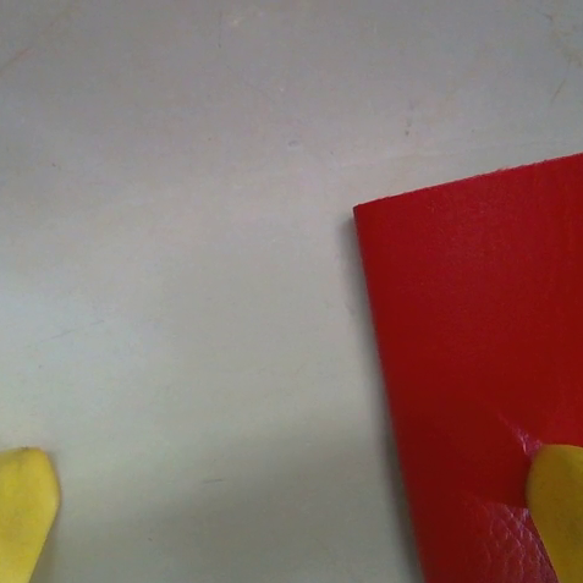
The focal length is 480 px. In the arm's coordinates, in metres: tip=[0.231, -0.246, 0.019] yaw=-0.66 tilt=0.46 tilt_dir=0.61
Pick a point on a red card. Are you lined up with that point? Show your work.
Red card: pixel (520, 281)
Spot straight below the gripper: (285, 462)
Error right in the picture ≈ 0.047 m
Error up in the picture ≈ 0.036 m
Picture right, in the arm's axes = (cos(yaw), sin(yaw)) = (cos(-0.66), sin(-0.66)) = (0.790, -0.613)
Picture up, in the arm's axes = (-sin(yaw), cos(yaw)) = (0.613, 0.790)
Move = error right × picture right + error up × picture up = 0.047 × (0.790, -0.613) + 0.036 × (0.613, 0.790) = (0.059, 0.000) m
Goal = tip + move = (0.231, -0.246) + (0.059, 0.000) = (0.290, -0.246) m
Distance to move = √(0.059² + 0.000²) = 0.059 m
Lined up (within 0.02 m)? 0.059 ≥ 0.02, so no
